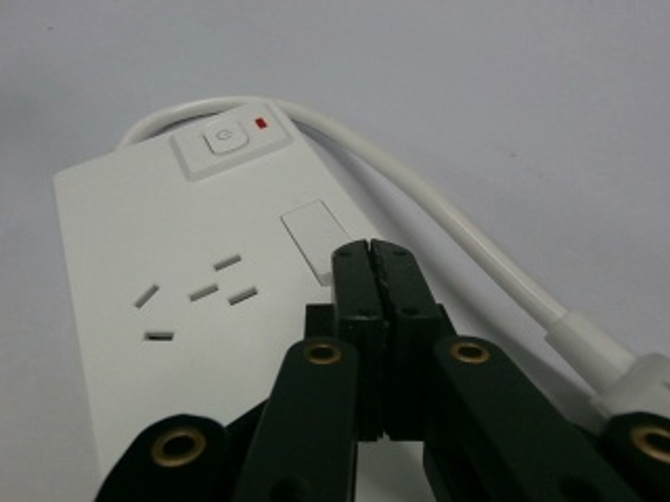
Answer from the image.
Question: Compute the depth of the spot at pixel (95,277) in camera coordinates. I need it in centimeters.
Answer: 12.6

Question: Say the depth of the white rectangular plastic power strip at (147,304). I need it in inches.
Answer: 4.7

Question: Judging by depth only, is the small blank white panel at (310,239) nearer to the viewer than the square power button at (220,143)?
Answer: Yes.

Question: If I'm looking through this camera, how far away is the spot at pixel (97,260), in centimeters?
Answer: 13.0

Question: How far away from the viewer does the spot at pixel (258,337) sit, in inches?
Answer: 4.3

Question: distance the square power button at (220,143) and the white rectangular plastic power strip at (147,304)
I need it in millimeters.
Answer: 63

